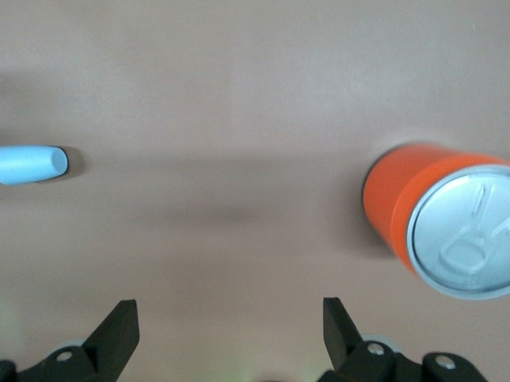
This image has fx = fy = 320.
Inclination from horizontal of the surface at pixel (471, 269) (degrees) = 3
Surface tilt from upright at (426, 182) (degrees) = 13
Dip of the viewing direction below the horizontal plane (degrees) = 75
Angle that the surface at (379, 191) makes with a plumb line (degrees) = 2
